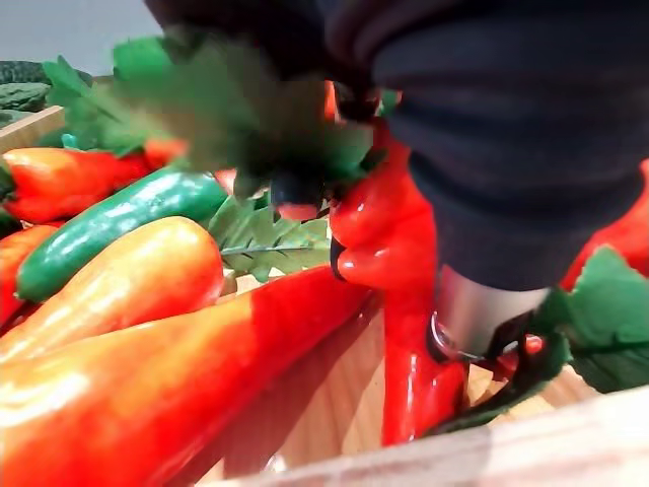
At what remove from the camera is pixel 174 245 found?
139mm

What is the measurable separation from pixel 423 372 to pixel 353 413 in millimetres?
45

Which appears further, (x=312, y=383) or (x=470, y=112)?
(x=312, y=383)

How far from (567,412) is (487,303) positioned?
0.061m

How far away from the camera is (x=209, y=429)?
0.109 m

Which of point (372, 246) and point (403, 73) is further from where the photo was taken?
point (372, 246)

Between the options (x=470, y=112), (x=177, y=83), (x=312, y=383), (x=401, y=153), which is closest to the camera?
(x=470, y=112)

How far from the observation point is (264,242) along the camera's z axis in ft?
0.596

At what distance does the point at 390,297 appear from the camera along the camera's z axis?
11.9 centimetres

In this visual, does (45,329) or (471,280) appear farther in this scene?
(45,329)

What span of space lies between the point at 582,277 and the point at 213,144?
127 mm

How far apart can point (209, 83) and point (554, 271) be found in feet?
0.297

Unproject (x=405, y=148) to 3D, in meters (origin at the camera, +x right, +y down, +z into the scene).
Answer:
(0.024, -0.035, 0.103)

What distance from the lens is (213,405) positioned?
10.8cm

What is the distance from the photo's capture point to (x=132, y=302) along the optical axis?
0.126m

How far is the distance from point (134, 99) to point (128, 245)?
3.14 inches

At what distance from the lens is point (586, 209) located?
5.5 cm

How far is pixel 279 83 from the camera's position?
0.076 meters

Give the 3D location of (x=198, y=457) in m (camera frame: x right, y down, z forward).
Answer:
(-0.055, 0.083, 0.125)

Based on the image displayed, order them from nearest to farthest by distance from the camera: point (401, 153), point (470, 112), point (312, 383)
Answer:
point (470, 112) < point (401, 153) < point (312, 383)

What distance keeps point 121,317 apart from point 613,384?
19.0 cm

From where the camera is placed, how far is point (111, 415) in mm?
89

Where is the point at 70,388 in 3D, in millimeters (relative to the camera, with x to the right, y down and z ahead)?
(-74, 38, 86)
